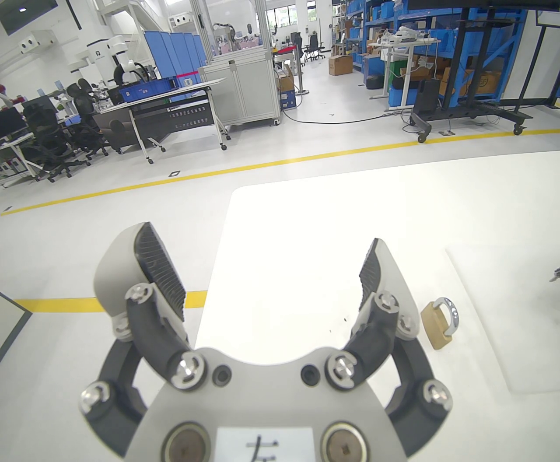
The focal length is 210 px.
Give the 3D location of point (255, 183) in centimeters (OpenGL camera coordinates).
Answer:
(-15.5, 46.3, -200.8)

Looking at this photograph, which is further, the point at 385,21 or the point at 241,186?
the point at 385,21

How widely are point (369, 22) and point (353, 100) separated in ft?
8.140

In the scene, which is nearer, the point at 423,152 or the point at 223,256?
the point at 223,256

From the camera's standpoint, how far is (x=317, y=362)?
6.1cm

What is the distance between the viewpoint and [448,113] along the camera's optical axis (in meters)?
2.096

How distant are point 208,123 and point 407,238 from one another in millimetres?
2943

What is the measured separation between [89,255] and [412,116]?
3.413 meters

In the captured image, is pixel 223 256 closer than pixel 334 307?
No

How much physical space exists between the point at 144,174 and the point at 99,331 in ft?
6.868

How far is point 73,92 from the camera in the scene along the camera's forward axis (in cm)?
300.9

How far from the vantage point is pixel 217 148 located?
110.01 inches

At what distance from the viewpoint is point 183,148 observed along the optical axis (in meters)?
3.018

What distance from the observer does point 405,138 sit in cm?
215.8

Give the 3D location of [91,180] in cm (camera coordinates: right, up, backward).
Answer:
(-258.9, 73.7, -288.0)

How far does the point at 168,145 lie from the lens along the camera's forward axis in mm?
3241

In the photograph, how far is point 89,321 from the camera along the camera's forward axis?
1198mm

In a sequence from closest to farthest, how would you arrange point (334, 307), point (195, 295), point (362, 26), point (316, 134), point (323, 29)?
point (334, 307) < point (195, 295) < point (316, 134) < point (362, 26) < point (323, 29)

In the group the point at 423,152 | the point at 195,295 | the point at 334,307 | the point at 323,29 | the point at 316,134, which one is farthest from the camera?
the point at 323,29

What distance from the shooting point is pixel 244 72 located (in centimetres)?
266.2

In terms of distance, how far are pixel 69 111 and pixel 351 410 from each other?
17.171ft

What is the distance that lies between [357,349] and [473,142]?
282.1cm

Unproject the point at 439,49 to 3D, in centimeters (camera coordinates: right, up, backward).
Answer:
(213.3, 231.7, -239.1)
